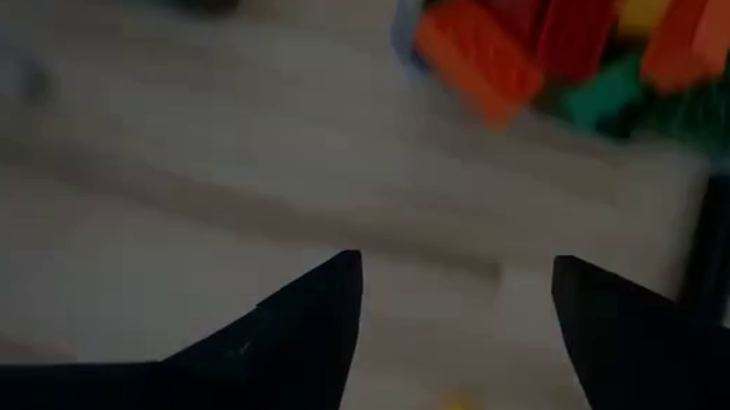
Q: how long is the orange brick at 479,59
(A) 68 millimeters (B) 105 millimeters (C) 44 millimeters
A: A
Q: How wide do my fingers need to spread to hold the orange brick at 479,59?
(A) 10 millimeters (B) 37 millimeters (C) 5 millimeters (D) 19 millimeters
A: B
